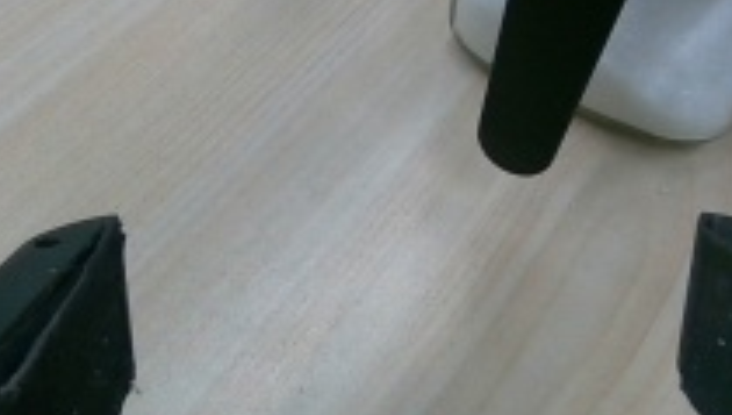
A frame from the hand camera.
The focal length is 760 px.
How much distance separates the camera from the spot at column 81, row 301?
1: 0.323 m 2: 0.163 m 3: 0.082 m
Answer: 3: 0.082 m
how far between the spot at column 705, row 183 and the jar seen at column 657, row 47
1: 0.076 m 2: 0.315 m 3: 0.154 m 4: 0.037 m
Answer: 4: 0.037 m
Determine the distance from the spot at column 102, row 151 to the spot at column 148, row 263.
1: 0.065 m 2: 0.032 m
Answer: 2: 0.032 m
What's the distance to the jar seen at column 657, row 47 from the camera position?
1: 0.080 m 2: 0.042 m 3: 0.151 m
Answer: 3: 0.151 m
